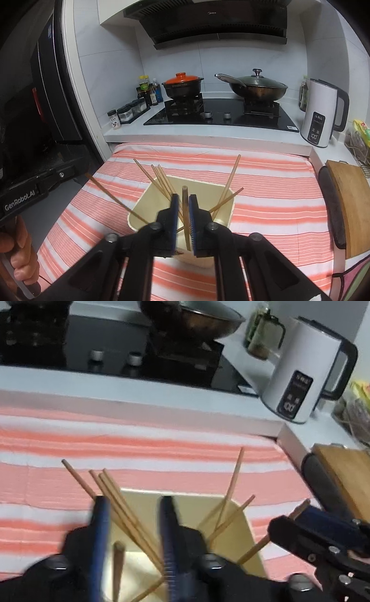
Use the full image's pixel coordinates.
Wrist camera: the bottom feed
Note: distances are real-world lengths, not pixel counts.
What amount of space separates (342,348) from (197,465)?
46.8 centimetres

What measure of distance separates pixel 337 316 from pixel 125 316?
729 mm

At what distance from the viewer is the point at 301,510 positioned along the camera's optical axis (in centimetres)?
19.6

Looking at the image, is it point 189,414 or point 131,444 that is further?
point 189,414

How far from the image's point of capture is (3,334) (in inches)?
22.96

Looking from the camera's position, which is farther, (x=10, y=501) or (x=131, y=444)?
(x=131, y=444)

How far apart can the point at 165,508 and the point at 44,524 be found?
0.302 m

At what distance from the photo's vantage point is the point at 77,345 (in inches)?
26.54

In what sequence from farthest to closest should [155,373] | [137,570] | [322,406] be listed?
1. [322,406]
2. [155,373]
3. [137,570]

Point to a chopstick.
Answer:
(118, 570)

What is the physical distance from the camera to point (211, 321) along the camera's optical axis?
26.38 inches

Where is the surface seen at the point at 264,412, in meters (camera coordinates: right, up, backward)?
(0.196, 0.092, -0.703)

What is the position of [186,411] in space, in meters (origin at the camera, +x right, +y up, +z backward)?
(0.003, 0.081, -0.597)

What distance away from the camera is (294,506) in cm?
54.7

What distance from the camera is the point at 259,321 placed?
1.051 meters

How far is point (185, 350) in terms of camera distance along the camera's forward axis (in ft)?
2.582

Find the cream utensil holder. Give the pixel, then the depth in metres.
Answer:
(248, 534), 0.303 metres

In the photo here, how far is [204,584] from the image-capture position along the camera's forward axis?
8.1 centimetres

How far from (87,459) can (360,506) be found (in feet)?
1.676
